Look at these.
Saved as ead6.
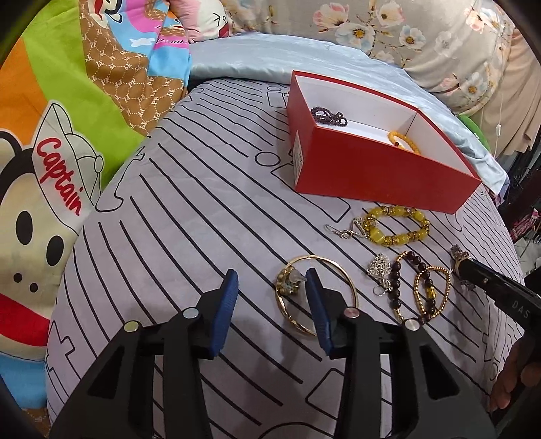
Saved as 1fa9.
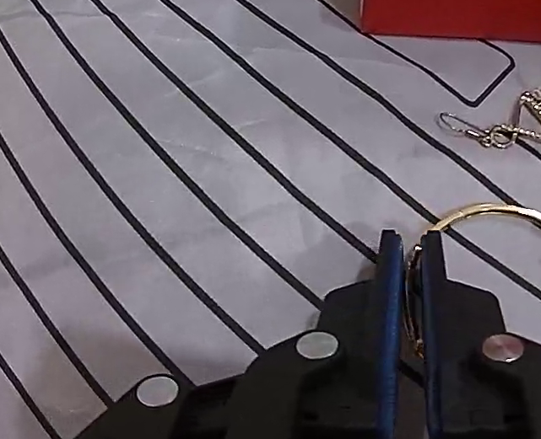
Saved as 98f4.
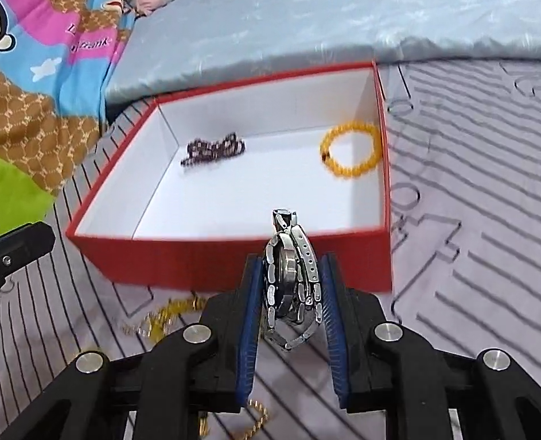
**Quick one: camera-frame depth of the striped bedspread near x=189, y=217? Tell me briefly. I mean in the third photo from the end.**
Looks like 14.9 cm.

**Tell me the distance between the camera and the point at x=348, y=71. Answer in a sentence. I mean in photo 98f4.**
Its depth is about 28.7 cm.

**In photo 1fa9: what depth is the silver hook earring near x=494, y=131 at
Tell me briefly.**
Roughly 14.0 cm from the viewpoint.

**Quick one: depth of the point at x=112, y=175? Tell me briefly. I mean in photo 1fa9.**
Looks like 14.5 cm.

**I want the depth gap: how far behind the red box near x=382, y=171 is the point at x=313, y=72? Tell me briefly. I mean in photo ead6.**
20.2 cm, approximately.

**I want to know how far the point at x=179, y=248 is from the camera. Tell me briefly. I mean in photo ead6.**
Close to 13.4 cm.

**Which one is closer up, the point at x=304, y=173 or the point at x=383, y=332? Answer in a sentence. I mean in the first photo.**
The closer one is the point at x=383, y=332.

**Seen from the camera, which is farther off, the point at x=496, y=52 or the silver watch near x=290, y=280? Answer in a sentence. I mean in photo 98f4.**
I'd go with the point at x=496, y=52.

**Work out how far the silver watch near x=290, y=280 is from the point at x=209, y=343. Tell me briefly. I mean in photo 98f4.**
Approximately 4.8 cm.

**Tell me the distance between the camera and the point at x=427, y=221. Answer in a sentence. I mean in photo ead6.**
That's 17.7 cm.

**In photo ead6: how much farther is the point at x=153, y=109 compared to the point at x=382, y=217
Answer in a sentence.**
It's 11.2 cm farther away.

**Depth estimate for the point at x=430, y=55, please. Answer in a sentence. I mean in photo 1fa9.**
I'd say 15.4 cm.

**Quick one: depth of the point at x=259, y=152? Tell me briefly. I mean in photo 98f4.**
34.2 cm from the camera.

